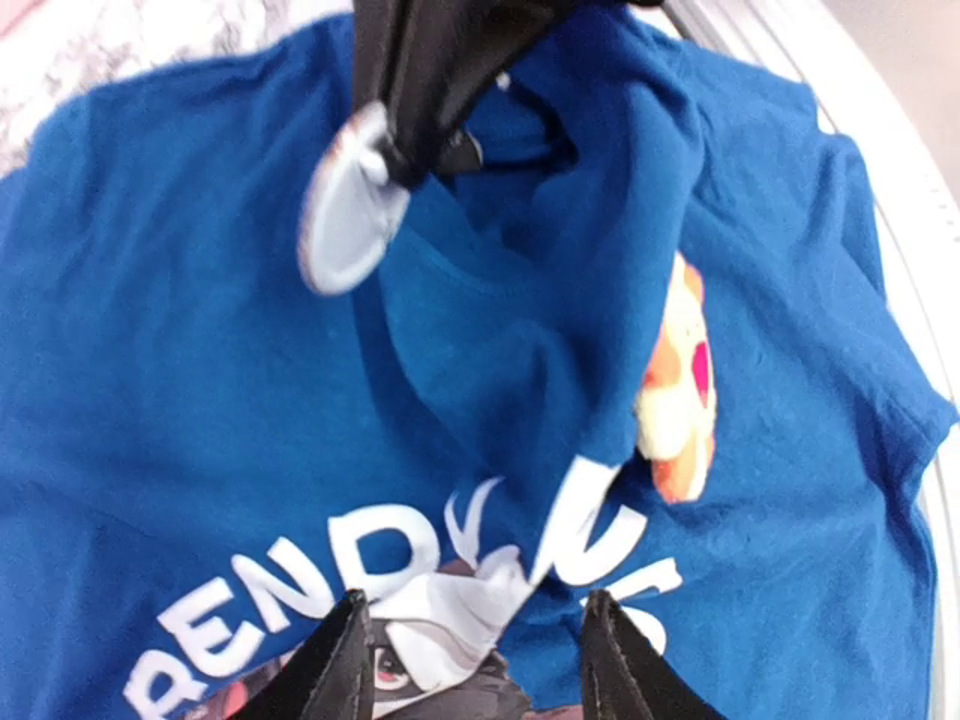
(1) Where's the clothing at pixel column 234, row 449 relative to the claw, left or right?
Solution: Left
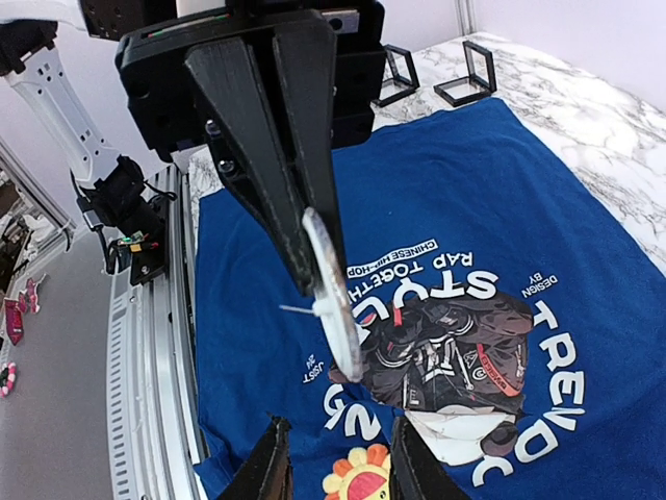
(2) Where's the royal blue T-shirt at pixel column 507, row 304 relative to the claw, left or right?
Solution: Right
